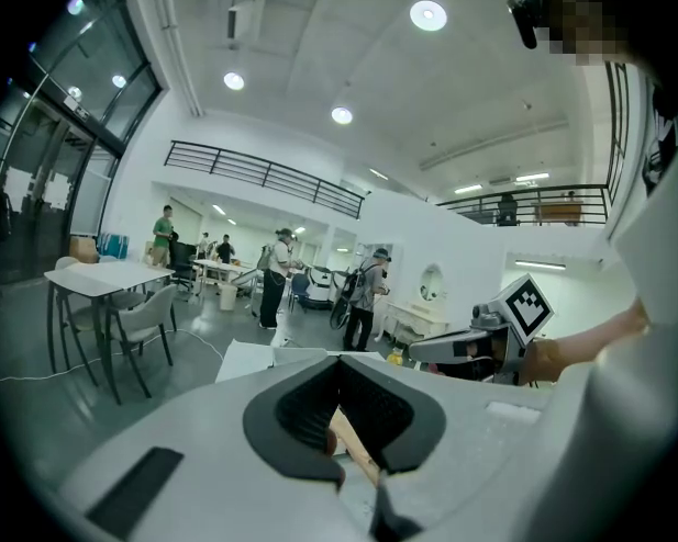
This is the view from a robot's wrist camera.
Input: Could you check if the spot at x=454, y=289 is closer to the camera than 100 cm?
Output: No.
